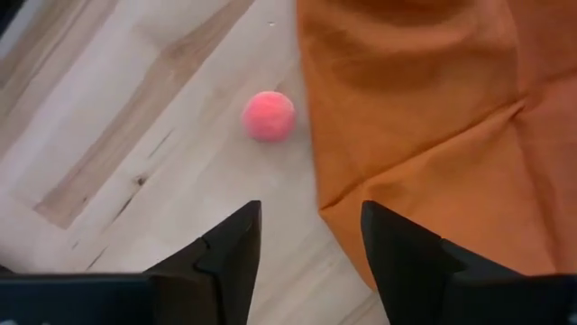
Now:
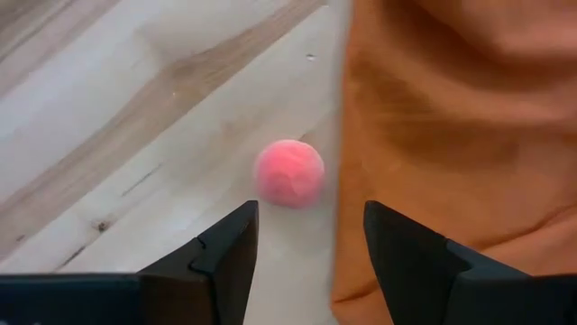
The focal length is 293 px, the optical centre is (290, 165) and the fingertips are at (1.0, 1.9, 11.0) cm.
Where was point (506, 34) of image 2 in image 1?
out of view
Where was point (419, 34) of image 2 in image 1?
out of view
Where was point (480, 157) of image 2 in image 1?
[412, 80]
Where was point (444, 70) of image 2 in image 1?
[372, 16]
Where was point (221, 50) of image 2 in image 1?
[201, 30]
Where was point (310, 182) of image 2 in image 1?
[284, 120]
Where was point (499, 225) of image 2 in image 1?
[436, 132]
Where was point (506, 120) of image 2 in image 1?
[424, 48]
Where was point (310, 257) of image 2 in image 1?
[296, 179]
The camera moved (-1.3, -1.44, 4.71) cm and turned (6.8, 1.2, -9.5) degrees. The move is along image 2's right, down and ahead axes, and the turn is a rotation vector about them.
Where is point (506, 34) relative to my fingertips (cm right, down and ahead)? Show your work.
Same point in image 1: out of view, so can't triangulate
Depth by eye ~ 11.3 cm
Right of the camera = (x - centre x) * depth / focal length = (506 - 290) * 11.3 / 293 = 8.3 cm
Down from the camera = (y - centre y) * depth / focal length = (34 - 165) * 11.3 / 293 = -5.1 cm
From the fingertips = (right, down, depth) - fingertips = (8.3, -5.1, 11.3) - (1.0, 1.9, 11.0) = (7.3, -7.0, 0.3) cm
Would the fingertips close on that exact spot? no
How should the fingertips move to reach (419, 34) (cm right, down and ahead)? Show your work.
Same point in image 1: out of view, so can't triangulate
Depth by eye ~ 12.4 cm
Right of the camera = (x - centre x) * depth / focal length = (419 - 290) * 12.4 / 293 = 5.5 cm
Down from the camera = (y - centre y) * depth / focal length = (34 - 165) * 12.4 / 293 = -5.5 cm
From the fingertips = (right, down, depth) - fingertips = (5.5, -5.5, 12.4) - (1.0, 1.9, 11.0) = (4.5, -7.4, 1.4) cm
Would the fingertips close on that exact spot? no
